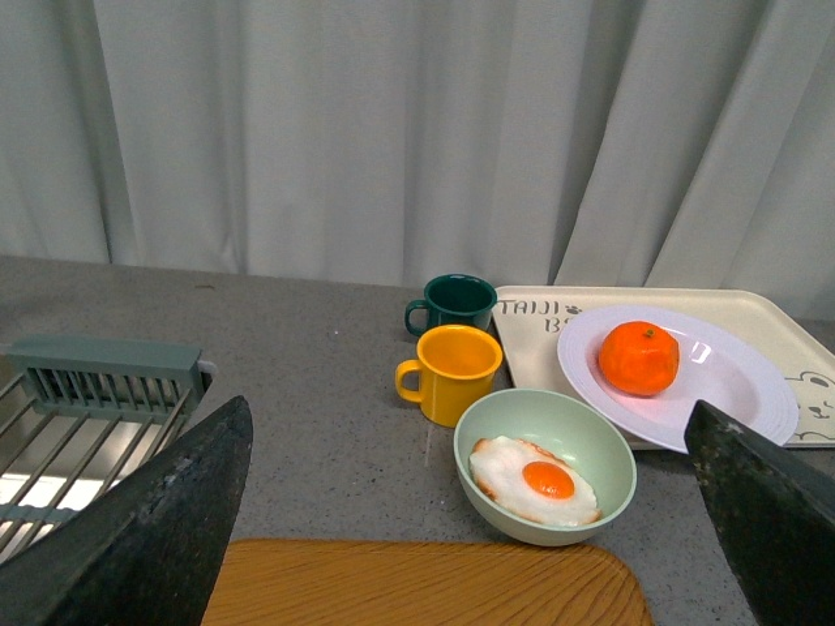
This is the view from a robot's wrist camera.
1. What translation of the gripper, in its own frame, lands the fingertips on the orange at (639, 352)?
right by 20.2cm, down by 20.6cm, forward by 33.2cm
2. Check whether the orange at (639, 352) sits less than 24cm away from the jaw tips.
no
